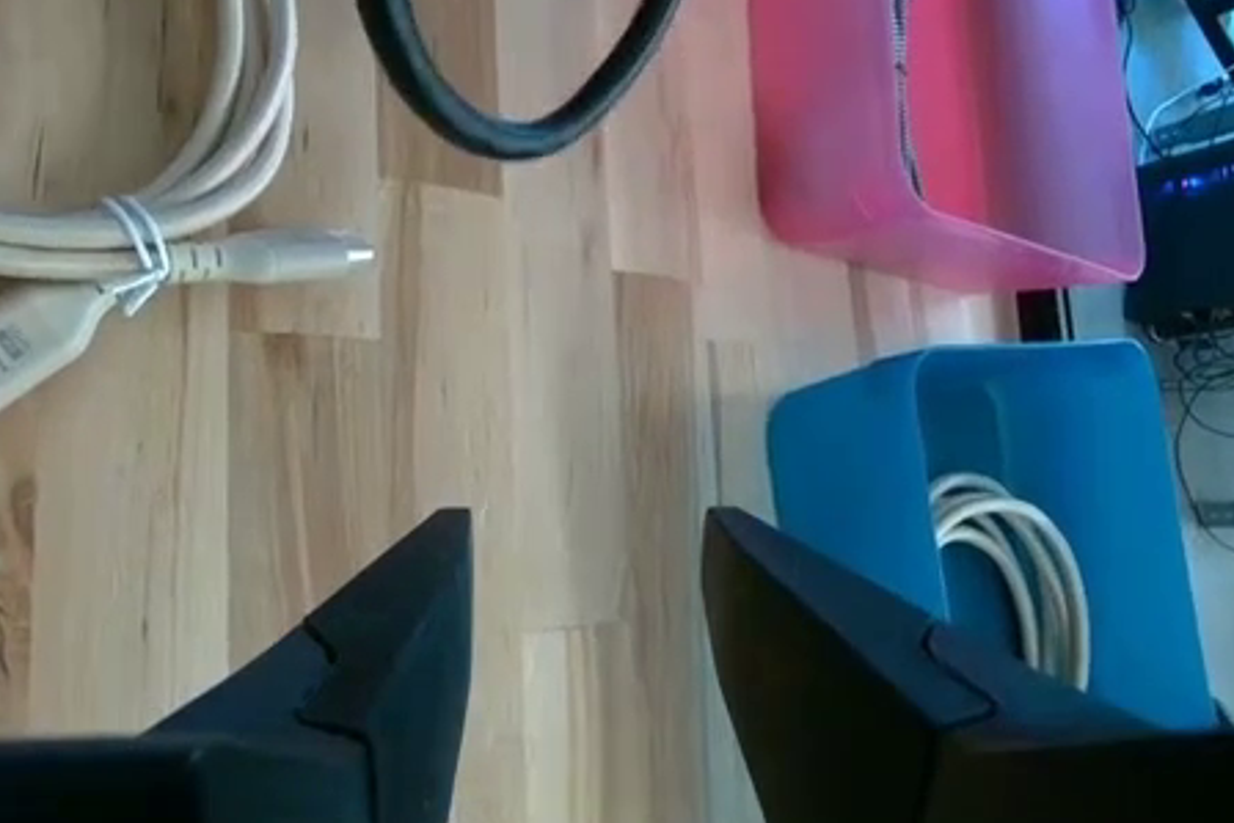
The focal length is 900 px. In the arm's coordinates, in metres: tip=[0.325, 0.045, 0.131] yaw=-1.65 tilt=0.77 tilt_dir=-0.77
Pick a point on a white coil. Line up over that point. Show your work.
White coil: at (28, 169)
Where the gripper would land: (262, 555)
Offset right in the image ≈ -0.063 m
Offset up in the image ≈ 0.089 m
Image right, in the arm's axes = (cos(yaw), sin(yaw)) = (cos(-1.65), sin(-1.65)) = (-0.079, -0.997)
Image up, in the arm's axes = (-sin(yaw), cos(yaw)) = (0.997, -0.079)
Move = offset right · image right + offset up · image up = -0.063 · (-0.079, -0.997) + 0.089 · (0.997, -0.079) = (0.094, 0.056) m
New position = tip + move = (0.325, 0.045) + (0.094, 0.056) = (0.419, 0.101) m
Length of the move = √(0.094² + 0.056²) = 0.109 m
Lined up already (within 0.02 m)? 0.109 ≥ 0.02, so no
